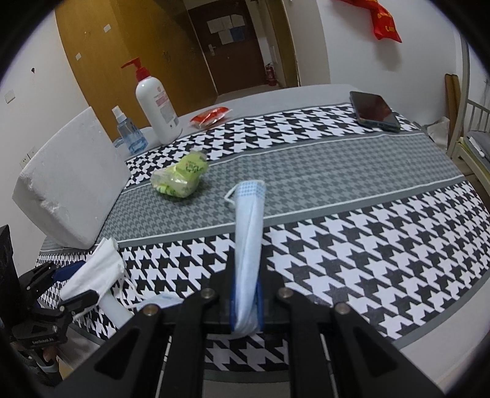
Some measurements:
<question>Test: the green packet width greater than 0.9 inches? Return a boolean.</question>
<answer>true</answer>
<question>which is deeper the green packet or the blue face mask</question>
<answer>the green packet</answer>
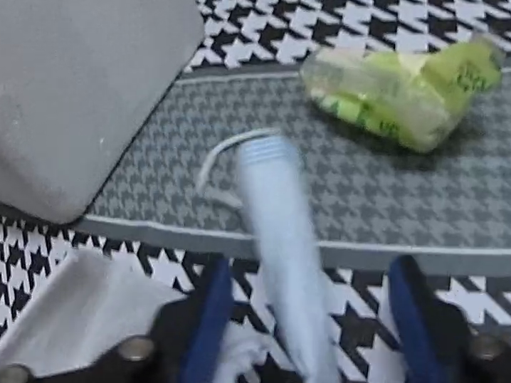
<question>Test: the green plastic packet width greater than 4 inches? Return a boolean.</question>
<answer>false</answer>
